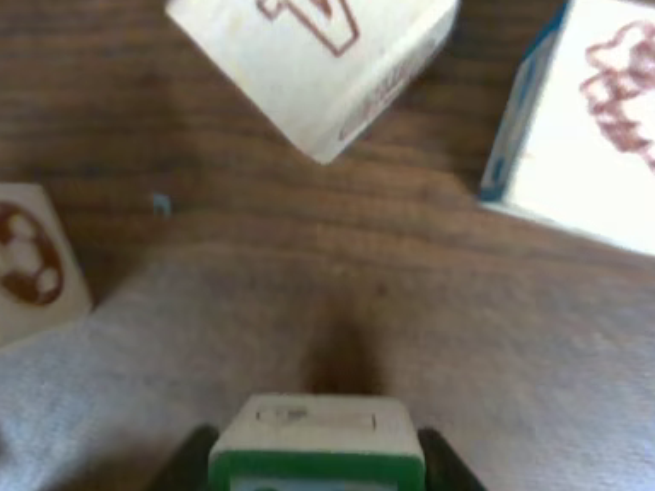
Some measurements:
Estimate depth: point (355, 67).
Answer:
7.9 cm
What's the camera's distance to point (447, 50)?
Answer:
10.6 cm
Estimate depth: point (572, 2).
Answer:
7.4 cm
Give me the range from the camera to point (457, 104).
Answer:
10.6 cm
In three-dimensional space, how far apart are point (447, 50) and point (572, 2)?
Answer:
3.3 cm
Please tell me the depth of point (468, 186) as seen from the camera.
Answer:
10.7 cm
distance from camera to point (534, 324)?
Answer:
10.7 cm
